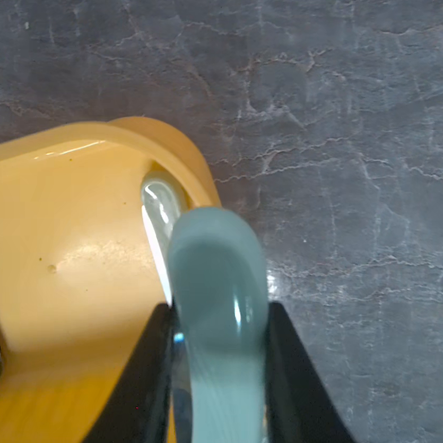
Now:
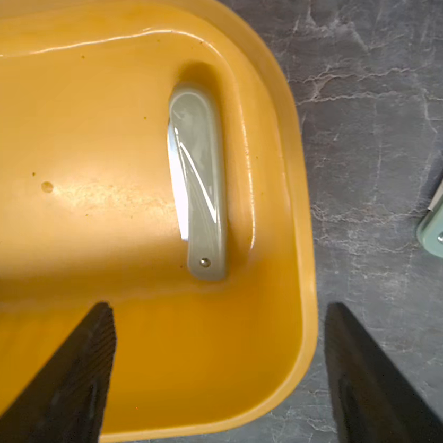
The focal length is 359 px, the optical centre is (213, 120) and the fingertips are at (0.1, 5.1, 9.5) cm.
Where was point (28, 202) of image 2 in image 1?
[37, 284]
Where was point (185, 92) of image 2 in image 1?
[153, 181]
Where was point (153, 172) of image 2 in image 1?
[137, 249]
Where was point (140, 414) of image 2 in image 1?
out of view
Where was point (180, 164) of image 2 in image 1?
[157, 241]
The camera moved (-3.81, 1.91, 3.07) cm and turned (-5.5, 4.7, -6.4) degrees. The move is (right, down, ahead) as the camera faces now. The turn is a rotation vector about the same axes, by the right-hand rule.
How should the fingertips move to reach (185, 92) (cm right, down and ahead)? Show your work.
In image 1: (153, 181)
Lens distortion: small
Corrected for the turn = (153, 181) rotated by (5.5, -4.7, 6.4) degrees = (118, 138)
Disparity in x = 118 - 185 = -67 px
Pixels from centre = 118 - 213 = -95 px
Depth = (focal length * move right - pixels from centre * move ahead) / disparity = (359 * (-3.81) - (-95) * 3.07) / (-67) = (-1367.79 - (-291.65)) / (-67) = -1076.14 / (-67) = 16.1 cm
Right of the camera = (x - centre x) * depth / focal length = (185 - 213) * 16.1 / 359 = -1.3 cm
Down from the camera = (y - centre y) * depth / focal length = (92 - 120) * 16.1 / 359 = -1.3 cm
From the fingertips = (right, down, depth) - fingertips = (-1.3, -1.3, 16.1) - (0.1, 5.1, 9.5) = (-1.4, -6.4, 6.6) cm
If I closed now, would that point be between the fingertips? no
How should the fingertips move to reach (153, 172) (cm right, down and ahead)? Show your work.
In image 1: (137, 249)
Lens distortion: small
Corrected for the turn = (137, 249) rotated by (5.5, -4.7, 6.4) degrees = (96, 203)
Disparity in x = 96 - 153 = -57 px
Pixels from centre = 96 - 213 = -117 px
Depth = (focal length * move right - pixels from centre * move ahead) / disparity = (359 * (-3.81) - (-117) * 3.07) / (-57) = (-1367.79 - (-359.19)) / (-57) = -1008.6 / (-57) = 17.7 cm
Right of the camera ~ -3.0 cm
Down from the camera ~ 2.4 cm
From the fingertips = (right, down, depth) - fingertips = (-3.0, 2.4, 17.7) - (0.1, 5.1, 9.5) = (-3.1, -2.7, 8.2) cm
If I closed now, would that point be between the fingertips? no
